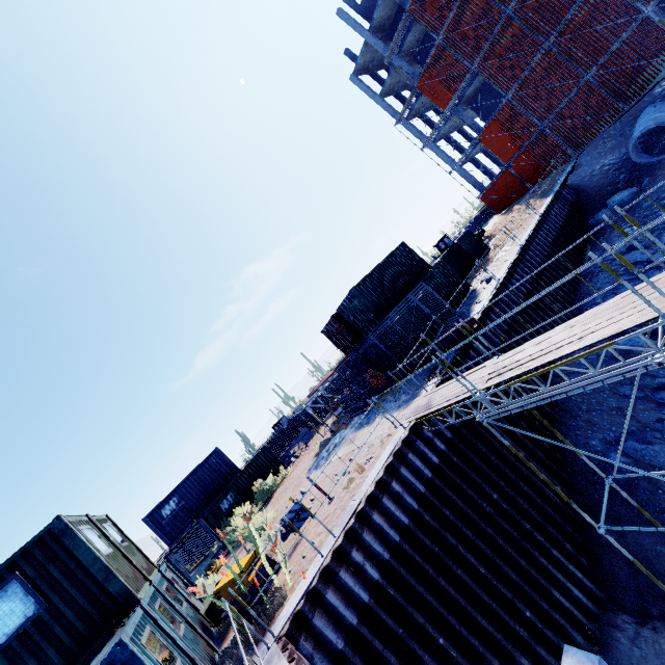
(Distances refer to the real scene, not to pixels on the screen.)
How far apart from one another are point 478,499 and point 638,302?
6.99 meters

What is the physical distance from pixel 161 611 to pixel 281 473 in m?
17.9

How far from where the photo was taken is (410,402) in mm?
12227

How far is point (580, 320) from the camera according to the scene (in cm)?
675

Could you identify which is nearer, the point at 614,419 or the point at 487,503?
the point at 487,503

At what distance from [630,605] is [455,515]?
563cm

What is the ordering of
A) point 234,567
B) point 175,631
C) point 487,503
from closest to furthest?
point 175,631
point 234,567
point 487,503

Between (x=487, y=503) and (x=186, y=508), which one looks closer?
(x=487, y=503)

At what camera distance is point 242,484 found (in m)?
23.7

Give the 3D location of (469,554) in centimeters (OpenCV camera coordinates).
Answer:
(372, 605, 906)

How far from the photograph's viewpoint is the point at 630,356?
1285 cm

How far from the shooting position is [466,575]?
8.80 meters

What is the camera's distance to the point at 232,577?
8.76 m

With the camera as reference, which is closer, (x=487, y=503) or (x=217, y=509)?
(x=487, y=503)

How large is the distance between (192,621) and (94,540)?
3.97m

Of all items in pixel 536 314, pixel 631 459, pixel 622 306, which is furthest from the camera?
pixel 536 314

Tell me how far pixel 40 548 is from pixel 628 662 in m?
14.4

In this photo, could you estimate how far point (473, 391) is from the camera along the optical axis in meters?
8.46

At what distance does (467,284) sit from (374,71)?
1369 inches

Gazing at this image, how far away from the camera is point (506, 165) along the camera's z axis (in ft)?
105

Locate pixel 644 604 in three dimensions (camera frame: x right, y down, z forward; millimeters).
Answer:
(8789, 7648, 9359)

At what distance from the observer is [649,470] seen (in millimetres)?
10359

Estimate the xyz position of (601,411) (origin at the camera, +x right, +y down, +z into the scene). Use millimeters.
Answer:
(9719, 2876, 12031)
